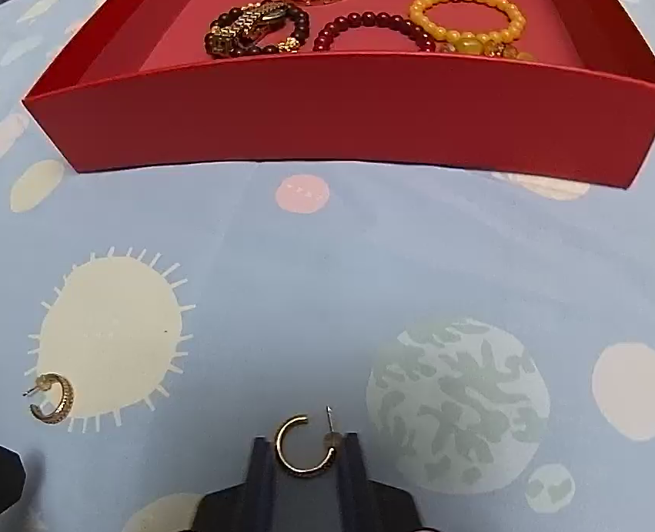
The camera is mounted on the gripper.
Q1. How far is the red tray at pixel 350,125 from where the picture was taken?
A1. about 15.9 centimeters

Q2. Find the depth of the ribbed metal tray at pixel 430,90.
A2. not found

